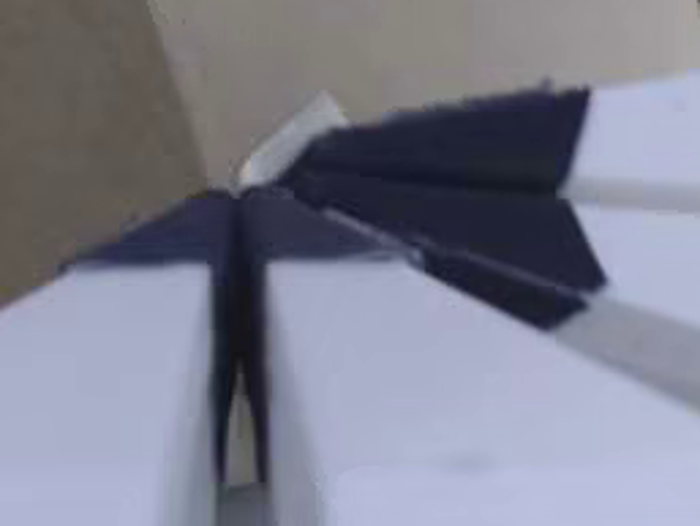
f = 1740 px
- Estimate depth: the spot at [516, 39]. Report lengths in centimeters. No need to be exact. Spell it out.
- Twenty-six centimetres.
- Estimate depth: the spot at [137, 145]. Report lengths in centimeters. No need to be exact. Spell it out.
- Eighteen centimetres.
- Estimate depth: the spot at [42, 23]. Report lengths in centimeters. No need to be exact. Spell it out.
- Eighteen centimetres.
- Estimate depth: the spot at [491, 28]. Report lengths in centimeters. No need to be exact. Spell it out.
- Twenty-six centimetres.
